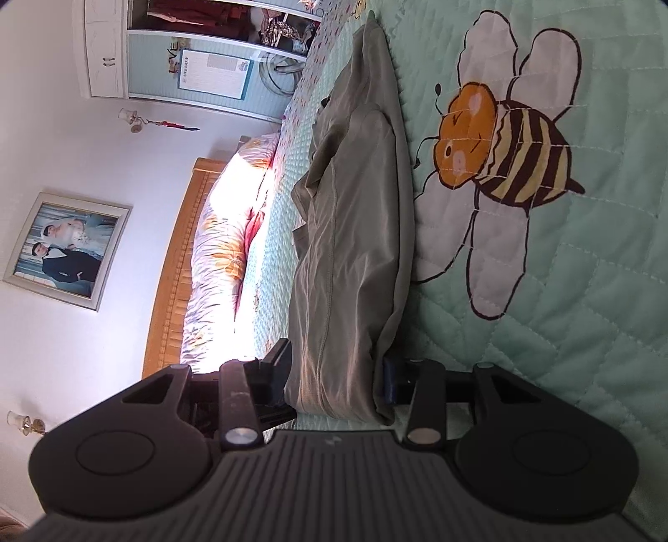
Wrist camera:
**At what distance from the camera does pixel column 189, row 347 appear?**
The camera sees pixel column 189, row 347 at a depth of 119.9 cm.

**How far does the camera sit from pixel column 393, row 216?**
From the lens, pixel column 393, row 216 is about 15.9 cm away.

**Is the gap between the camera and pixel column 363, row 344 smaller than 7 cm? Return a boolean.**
false

